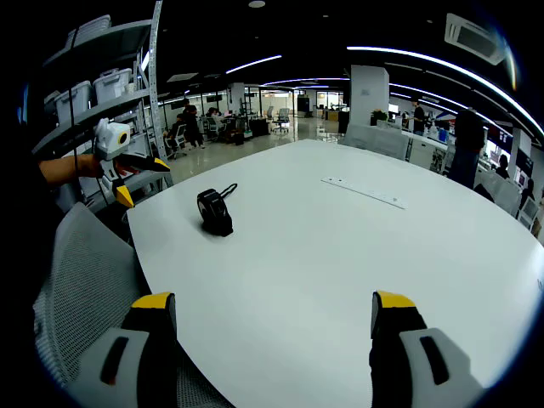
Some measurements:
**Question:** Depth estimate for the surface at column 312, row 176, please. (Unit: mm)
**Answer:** 625

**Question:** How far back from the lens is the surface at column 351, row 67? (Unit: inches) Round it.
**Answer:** 147

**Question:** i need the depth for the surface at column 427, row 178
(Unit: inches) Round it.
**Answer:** 25

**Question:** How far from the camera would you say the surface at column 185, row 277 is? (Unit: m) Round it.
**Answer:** 0.28

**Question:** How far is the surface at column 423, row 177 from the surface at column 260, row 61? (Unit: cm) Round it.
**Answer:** 543

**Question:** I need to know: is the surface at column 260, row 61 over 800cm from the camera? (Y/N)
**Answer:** N.

